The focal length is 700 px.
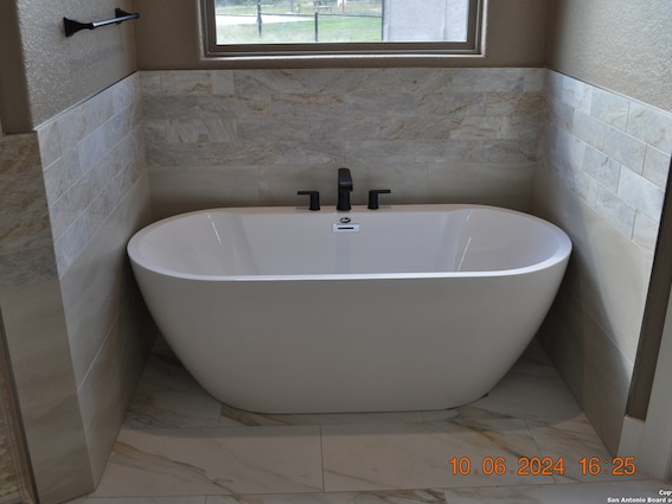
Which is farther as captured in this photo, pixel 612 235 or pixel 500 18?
pixel 500 18

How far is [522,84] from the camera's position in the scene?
3017 mm

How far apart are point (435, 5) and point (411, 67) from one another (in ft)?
0.99

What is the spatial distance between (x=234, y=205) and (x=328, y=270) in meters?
0.52

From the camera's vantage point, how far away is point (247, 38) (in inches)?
120

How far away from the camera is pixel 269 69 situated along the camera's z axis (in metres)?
2.96

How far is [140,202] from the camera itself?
2.94 meters

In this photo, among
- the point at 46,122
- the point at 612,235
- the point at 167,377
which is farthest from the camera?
the point at 167,377

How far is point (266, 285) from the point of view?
7.52 feet

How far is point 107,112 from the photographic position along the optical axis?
2473 mm

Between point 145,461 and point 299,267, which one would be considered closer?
point 145,461

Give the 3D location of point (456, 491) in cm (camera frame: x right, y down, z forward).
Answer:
(39, 76, 224)

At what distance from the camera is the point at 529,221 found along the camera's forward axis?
2898 mm

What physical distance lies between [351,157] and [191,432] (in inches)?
53.1

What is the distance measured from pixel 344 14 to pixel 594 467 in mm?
2039

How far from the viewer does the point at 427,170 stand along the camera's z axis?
313 centimetres

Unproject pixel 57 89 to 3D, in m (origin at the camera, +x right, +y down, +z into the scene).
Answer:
(-0.80, -0.46, 2.00)

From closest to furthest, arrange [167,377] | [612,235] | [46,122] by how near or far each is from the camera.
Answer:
[46,122] → [612,235] → [167,377]

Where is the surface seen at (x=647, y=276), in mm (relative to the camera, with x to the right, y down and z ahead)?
(937, 75, 2116)

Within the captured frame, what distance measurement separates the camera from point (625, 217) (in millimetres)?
2269

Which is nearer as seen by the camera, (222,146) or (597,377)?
(597,377)

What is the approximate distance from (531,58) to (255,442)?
1.94 meters

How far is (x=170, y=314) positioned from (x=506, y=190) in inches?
64.1
